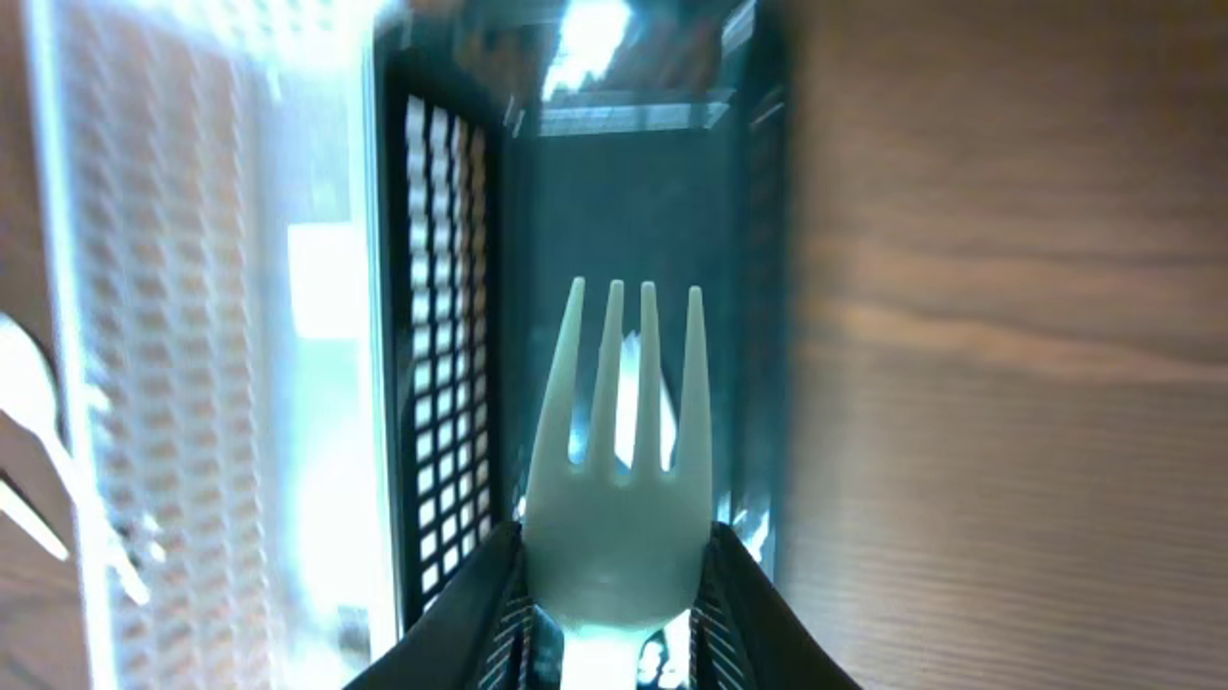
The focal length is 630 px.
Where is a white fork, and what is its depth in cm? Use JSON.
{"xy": [616, 526], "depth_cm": 8.6}
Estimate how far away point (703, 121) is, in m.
0.250
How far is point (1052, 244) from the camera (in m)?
0.234
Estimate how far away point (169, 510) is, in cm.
25.1
